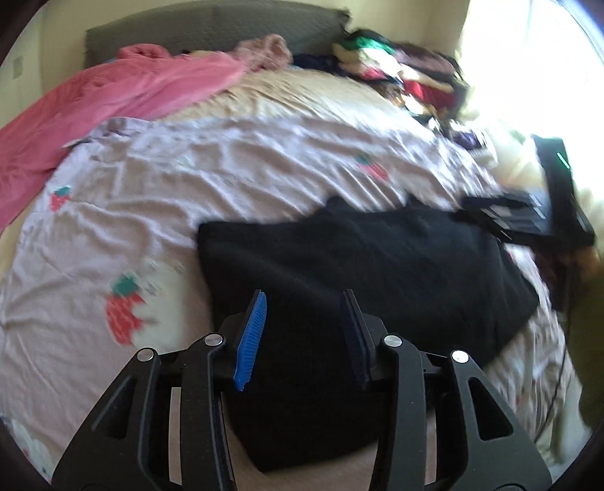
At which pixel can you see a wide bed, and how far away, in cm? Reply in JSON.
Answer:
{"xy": [264, 150], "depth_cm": 32.8}

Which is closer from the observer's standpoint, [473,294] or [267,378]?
[267,378]

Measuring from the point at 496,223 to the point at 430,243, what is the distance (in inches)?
4.15

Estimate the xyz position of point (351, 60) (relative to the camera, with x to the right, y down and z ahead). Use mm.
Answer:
(356, -1289, 1272)

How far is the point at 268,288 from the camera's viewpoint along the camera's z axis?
0.179 meters

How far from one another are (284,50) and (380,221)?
149.6 cm

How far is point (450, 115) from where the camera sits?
1.361 meters

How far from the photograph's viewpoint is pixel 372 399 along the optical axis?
0.453 feet

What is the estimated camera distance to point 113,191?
252 mm

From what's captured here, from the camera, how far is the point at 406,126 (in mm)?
701

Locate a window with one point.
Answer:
[529, 68]

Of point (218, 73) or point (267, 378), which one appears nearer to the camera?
point (267, 378)

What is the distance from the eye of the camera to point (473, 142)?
1.128 m

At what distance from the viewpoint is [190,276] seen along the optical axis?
19.6cm

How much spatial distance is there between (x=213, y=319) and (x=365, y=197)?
0.846ft

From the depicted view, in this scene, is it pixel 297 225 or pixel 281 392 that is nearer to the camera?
pixel 281 392

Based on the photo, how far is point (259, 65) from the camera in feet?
3.605

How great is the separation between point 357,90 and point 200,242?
1.193m

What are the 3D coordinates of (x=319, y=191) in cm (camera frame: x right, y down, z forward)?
(2.4, -6.7, 31.0)
